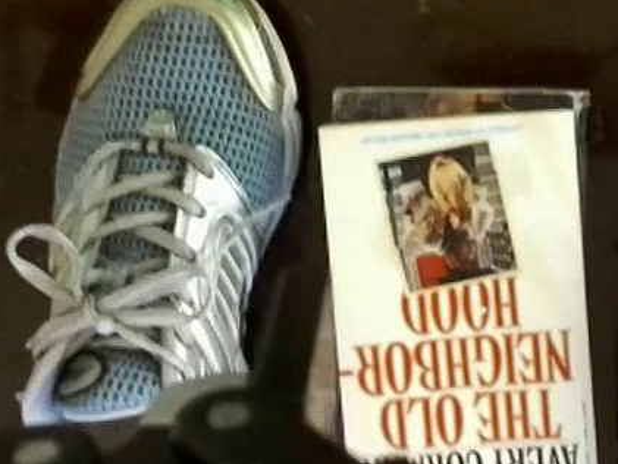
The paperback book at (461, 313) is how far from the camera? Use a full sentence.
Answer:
Relative to the camera, the paperback book at (461, 313) sits at a depth of 44.6 centimeters.
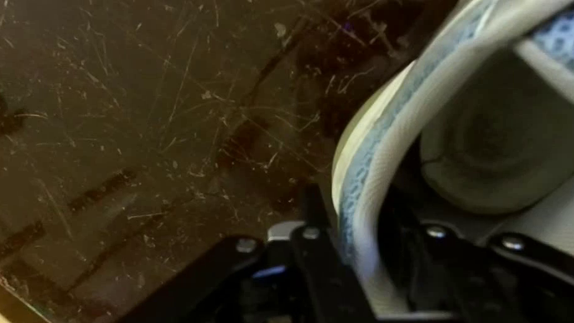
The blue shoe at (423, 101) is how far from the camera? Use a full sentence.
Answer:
Relative to the camera, the blue shoe at (423, 101) sits at a depth of 12.3 centimeters.
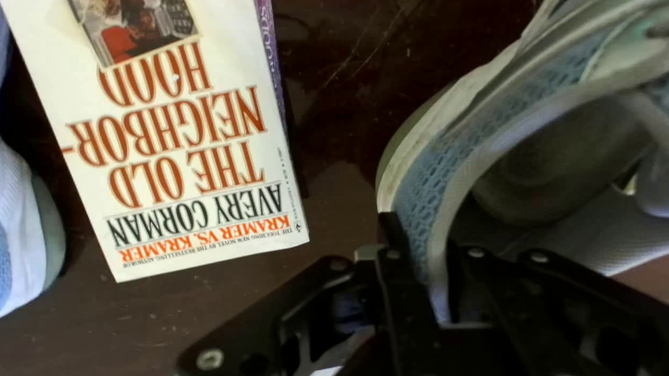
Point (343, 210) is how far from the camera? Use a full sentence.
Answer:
Relative to the camera, point (343, 210) sits at a depth of 25.6 centimeters.
